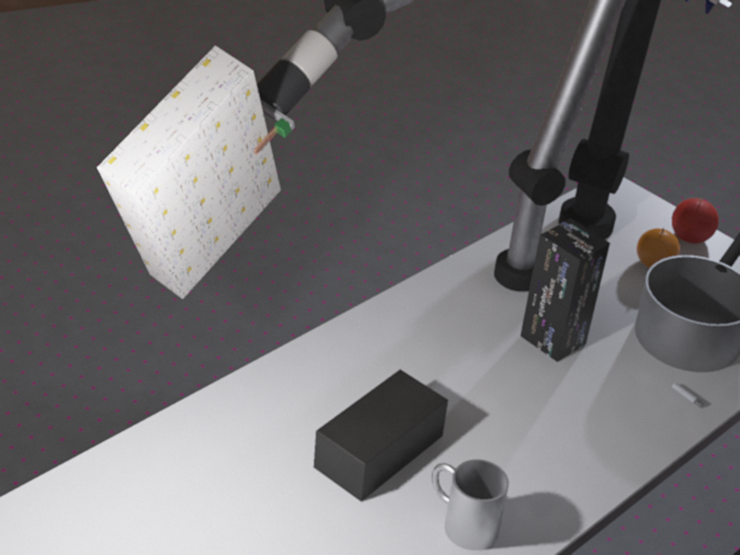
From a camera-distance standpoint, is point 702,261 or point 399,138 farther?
point 399,138

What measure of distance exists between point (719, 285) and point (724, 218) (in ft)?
5.782

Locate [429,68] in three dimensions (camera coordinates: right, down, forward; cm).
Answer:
(20.0, -70.0, 426.6)

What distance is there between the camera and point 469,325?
197.2cm

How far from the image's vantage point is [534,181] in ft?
6.285

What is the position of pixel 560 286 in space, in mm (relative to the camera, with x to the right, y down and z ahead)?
(276, 13, 1850)

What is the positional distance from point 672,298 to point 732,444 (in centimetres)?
104.4

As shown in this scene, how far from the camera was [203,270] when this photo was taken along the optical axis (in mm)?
1731

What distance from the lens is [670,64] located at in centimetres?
442.2

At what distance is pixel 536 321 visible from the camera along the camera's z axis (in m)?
1.917

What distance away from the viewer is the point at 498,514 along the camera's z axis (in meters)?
1.593

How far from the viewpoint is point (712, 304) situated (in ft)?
6.663

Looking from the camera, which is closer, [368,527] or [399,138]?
[368,527]

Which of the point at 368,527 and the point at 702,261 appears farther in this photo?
the point at 702,261

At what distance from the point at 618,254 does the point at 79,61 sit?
8.184 feet

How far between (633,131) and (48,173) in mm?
1809

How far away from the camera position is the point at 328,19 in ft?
5.556
